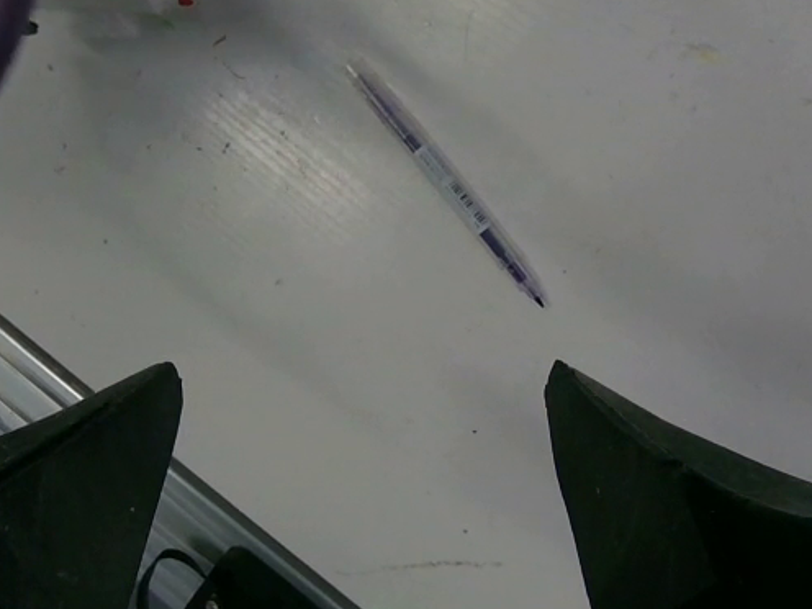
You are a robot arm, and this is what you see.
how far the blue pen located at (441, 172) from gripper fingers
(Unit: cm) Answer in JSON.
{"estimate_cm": 17.6}
